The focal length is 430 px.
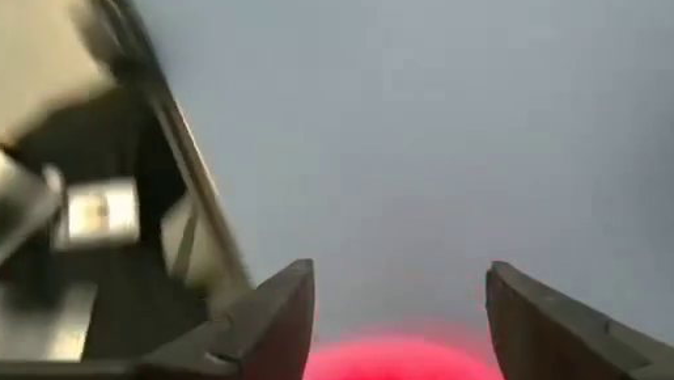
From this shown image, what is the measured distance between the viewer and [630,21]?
0.260 meters

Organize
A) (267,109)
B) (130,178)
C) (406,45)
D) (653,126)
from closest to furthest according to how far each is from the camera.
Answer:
1. (653,126)
2. (406,45)
3. (267,109)
4. (130,178)

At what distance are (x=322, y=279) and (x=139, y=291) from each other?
0.500 ft

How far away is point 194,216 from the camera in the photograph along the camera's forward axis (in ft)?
1.106

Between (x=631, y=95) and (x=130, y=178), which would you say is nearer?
(x=631, y=95)

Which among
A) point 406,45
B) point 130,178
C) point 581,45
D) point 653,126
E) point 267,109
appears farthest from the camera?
point 130,178

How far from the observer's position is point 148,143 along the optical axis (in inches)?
14.23

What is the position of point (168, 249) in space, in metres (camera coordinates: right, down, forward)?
(-0.132, 0.047, 0.339)

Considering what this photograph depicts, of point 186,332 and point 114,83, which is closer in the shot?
point 186,332

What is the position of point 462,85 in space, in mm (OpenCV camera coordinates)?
(86, -71, 287)

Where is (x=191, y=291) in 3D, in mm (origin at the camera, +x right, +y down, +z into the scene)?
(-110, 77, 327)

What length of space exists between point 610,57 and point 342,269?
224mm

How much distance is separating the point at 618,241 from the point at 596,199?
0.092 feet

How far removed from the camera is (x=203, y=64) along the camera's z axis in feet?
1.162

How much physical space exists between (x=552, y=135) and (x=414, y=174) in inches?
3.64

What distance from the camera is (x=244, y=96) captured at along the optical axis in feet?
1.110

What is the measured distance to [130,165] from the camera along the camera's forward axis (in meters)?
0.363

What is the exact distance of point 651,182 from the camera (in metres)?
0.242

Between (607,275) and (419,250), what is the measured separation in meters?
0.115

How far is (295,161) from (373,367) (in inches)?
6.02

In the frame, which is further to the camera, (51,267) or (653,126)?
(51,267)

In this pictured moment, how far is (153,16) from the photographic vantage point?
37.8 cm

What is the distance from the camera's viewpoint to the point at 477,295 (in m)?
0.263
